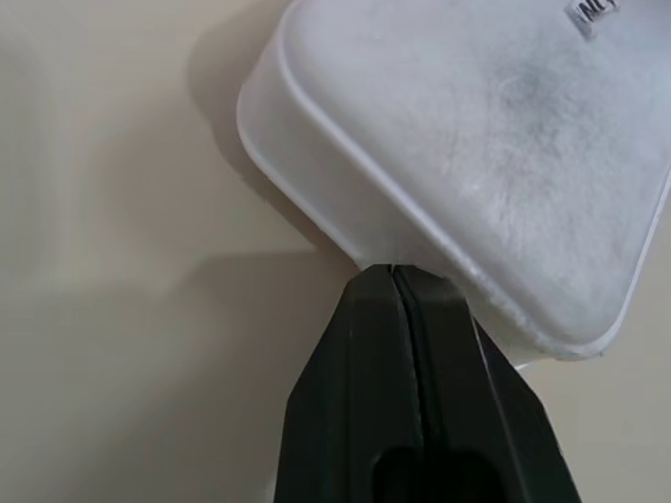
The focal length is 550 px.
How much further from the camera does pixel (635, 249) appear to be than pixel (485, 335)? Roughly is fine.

31mm

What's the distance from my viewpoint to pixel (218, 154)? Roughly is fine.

106mm

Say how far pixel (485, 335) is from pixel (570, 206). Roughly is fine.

40mm

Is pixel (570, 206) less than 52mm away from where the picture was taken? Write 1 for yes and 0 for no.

0

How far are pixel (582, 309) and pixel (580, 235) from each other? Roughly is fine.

14mm

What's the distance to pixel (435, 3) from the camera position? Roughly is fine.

101mm

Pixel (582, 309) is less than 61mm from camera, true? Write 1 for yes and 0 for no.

0

